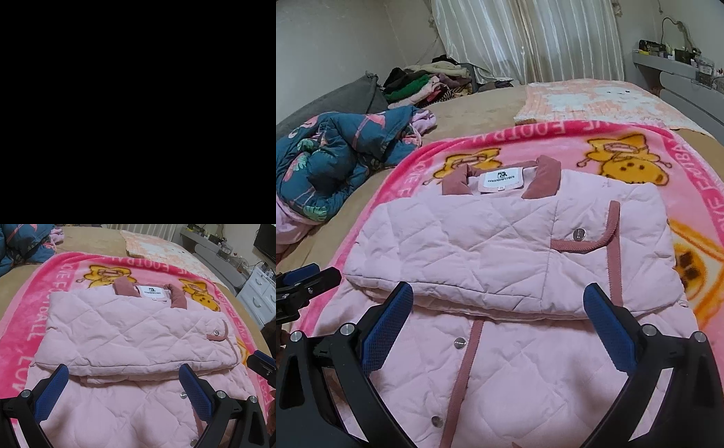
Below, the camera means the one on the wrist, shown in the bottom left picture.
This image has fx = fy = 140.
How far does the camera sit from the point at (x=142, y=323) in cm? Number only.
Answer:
23.8
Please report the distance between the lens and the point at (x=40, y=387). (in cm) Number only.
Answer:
6.7
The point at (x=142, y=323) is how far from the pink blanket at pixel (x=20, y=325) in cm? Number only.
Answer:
29.8
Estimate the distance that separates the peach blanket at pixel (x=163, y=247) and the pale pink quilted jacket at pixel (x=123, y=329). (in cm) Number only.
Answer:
109.3
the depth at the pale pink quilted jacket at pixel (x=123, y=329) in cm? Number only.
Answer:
22.4
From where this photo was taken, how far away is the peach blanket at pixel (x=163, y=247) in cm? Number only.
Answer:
98.2
